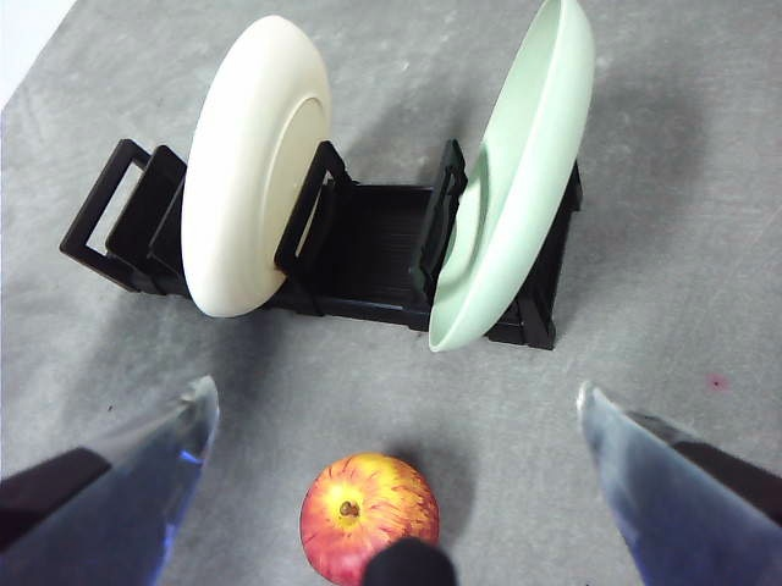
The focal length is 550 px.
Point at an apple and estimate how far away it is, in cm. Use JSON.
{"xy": [368, 514], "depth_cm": 28.1}
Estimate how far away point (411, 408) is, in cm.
36.7
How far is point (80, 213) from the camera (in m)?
0.47
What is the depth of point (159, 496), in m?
0.10
